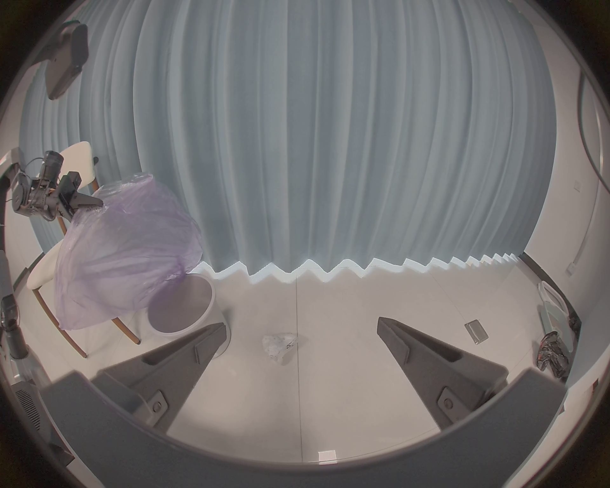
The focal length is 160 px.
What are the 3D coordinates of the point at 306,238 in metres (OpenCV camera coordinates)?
(0.012, -0.027, 0.759)

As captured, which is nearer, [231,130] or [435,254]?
[231,130]

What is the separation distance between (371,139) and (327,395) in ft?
2.756

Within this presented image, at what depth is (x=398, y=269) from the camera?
2.586 ft

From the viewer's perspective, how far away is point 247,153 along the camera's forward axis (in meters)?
0.533

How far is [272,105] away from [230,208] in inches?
17.62

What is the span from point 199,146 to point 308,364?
0.865 meters

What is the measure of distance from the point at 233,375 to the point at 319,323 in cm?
35.2

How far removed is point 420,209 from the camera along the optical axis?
63.0 cm

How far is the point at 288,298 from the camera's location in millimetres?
681

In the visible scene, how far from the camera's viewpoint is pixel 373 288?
708mm

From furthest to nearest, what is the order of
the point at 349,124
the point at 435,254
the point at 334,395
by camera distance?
1. the point at 435,254
2. the point at 349,124
3. the point at 334,395

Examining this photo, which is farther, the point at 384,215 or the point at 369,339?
the point at 384,215

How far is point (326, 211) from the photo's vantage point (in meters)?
0.644

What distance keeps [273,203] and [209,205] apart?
0.927 feet

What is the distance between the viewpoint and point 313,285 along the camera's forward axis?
28.90 inches

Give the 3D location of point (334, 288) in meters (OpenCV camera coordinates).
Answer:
(0.138, 0.197, 0.716)

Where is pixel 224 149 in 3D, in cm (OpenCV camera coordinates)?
(-29.7, -35.5, 52.6)

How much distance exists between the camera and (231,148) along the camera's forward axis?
474mm

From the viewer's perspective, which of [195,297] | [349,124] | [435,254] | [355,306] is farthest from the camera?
[435,254]

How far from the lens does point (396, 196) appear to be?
596 mm

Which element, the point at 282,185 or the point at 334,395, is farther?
the point at 282,185

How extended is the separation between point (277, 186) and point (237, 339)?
0.579 metres
